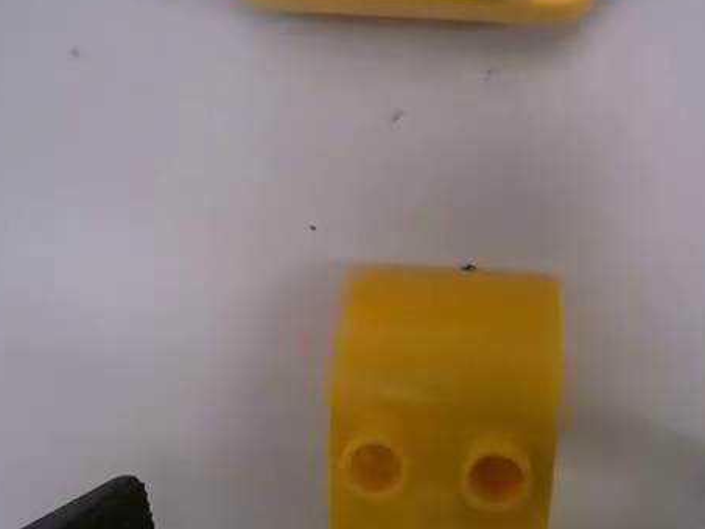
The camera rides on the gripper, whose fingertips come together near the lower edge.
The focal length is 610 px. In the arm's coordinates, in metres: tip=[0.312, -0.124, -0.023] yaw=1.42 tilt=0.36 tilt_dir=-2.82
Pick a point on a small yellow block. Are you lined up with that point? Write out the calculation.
Small yellow block: at (445, 422)
Going straight down, the gripper lands at: (444, 507)
Error right in the picture ≈ 0.002 m
Error up in the picture ≈ 0.019 m
Picture right, in the arm's axes = (cos(yaw), sin(yaw)) = (cos(1.42), sin(1.42)) = (0.150, 0.989)
Picture up, in the arm's axes = (-sin(yaw), cos(yaw)) = (-0.989, 0.150)
Move = error right * picture right + error up * picture up = 0.002 * (0.150, 0.989) + 0.019 * (-0.989, 0.150) = (-0.018, 0.005) m
Goal = tip + move = (0.312, -0.124) + (-0.018, 0.005) = (0.294, -0.119) m
Distance to move = sqrt((-0.018)^2 + 0.005^2) = 0.019 m
Lined up (within 0.02 m)? 0.019 < 0.02, so yes
